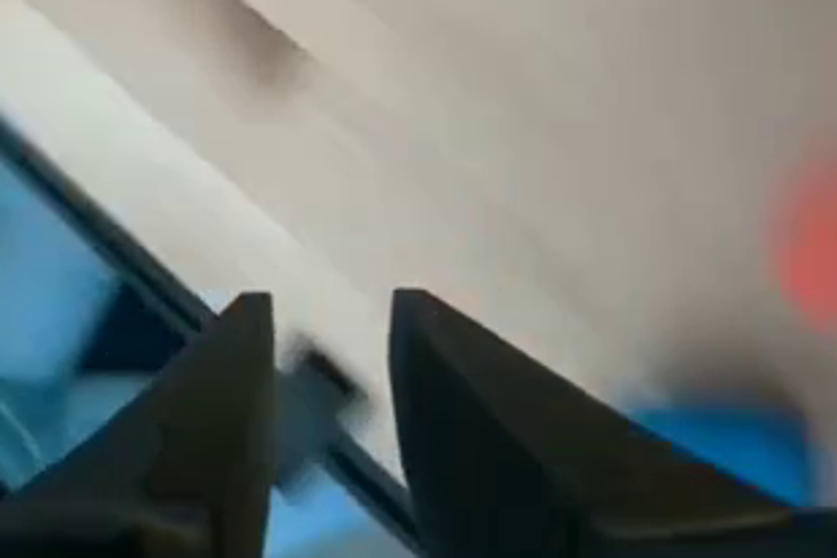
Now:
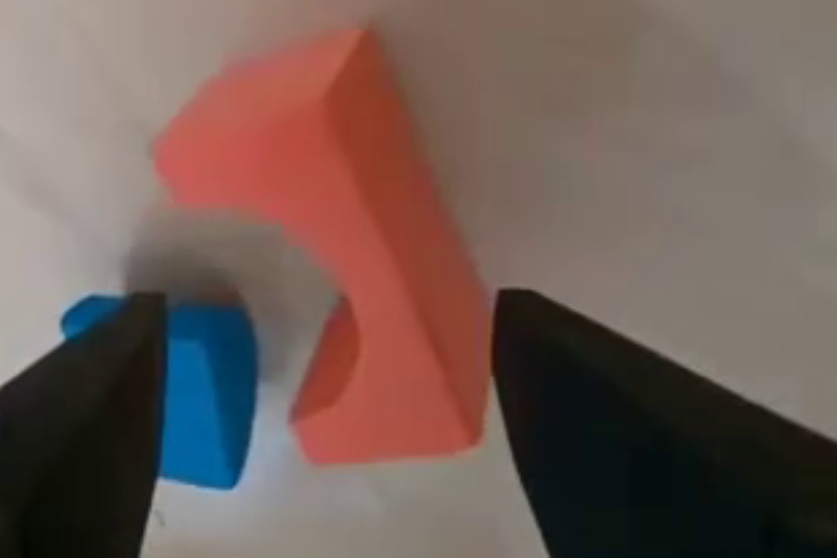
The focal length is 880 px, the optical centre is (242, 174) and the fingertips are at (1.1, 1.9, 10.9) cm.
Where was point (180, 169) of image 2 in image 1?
[810, 288]
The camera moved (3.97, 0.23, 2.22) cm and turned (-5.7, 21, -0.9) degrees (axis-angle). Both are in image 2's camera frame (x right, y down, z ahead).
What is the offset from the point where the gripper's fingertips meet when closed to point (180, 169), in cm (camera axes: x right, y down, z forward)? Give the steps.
Match in image 1: (810, 288)
Lens distortion: small
Without the rotation = (810, 288) rotated by (5.7, -21, 0.9) degrees = (423, 194)
Parallax in x = 423 - 180 = 243 px
Pixels from centre = 423 - 242 = 181 px
Depth = (focal length × move right - pixels from centre × move ahead) / parallax = (880 × 3.97 - 181 × 2.22) / 243 = (3493.6 - 401.82) / 243 = 3091.78 / 243 = 12.7 cm
Right of the camera = (x - centre x) × depth / focal length = (180 - 242) × 12.7 / 880 = -0.9 cm
Down from the camera = (y - centre y) × depth / focal length = (169 - 174) × 12.7 / 880 = -0.1 cm
From the fingertips = (right, down, depth) - fingertips = (-0.9, -0.1, 12.7) - (1.1, 1.9, 10.9) = (-2.0, -2.0, 1.8) cm
If I closed now, would that point be between the fingertips? no
